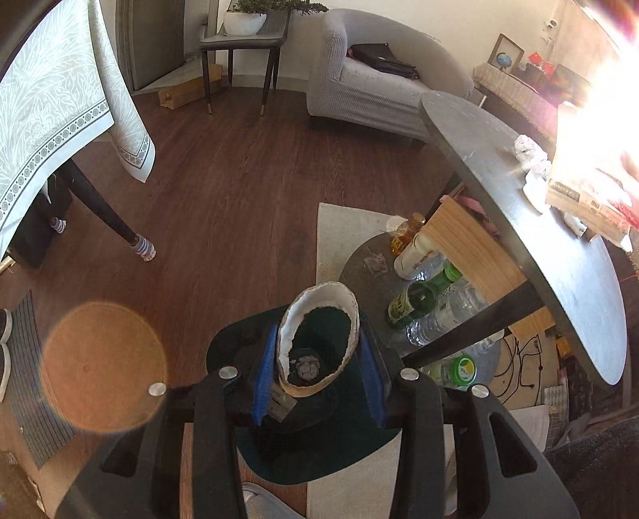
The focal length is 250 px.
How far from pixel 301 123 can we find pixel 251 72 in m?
0.669

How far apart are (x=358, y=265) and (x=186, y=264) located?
0.462 m

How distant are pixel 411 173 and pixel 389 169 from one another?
0.123m

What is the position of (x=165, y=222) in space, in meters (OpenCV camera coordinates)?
(-0.484, -0.133, 0.668)

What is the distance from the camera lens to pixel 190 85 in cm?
106.9

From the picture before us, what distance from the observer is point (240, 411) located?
6.2 cm

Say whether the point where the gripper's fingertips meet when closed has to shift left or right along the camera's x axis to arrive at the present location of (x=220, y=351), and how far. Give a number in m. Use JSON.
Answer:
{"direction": "left", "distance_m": 0.125}

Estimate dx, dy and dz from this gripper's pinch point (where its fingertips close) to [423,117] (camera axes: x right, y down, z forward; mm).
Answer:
(100, -174, 55)

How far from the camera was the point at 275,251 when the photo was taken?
0.688m

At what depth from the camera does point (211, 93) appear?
3.871 feet

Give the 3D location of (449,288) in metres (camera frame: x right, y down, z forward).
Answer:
(0.227, 0.040, 0.380)

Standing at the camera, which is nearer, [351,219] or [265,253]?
[265,253]

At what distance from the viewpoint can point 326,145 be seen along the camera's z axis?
1.010 meters

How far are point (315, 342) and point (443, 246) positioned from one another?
34.7cm

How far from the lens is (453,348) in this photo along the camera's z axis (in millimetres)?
244

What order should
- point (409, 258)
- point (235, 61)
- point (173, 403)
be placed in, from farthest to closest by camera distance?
point (235, 61), point (409, 258), point (173, 403)

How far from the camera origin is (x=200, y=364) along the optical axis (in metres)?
0.497

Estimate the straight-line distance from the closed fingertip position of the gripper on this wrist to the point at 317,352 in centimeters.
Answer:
45.0

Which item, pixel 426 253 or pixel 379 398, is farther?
pixel 426 253

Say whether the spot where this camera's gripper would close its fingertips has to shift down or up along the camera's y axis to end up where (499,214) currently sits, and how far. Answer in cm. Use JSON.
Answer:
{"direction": "up", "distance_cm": 6.7}

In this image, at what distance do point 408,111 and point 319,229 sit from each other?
714mm

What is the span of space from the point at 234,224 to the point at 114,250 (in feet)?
1.383

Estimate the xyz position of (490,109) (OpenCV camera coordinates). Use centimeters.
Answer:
(109.3, -98.2, 102.6)

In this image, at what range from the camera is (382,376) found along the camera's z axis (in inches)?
3.07

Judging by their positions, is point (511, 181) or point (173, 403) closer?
point (173, 403)

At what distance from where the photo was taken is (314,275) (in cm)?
67.1

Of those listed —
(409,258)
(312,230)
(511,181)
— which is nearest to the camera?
(511,181)
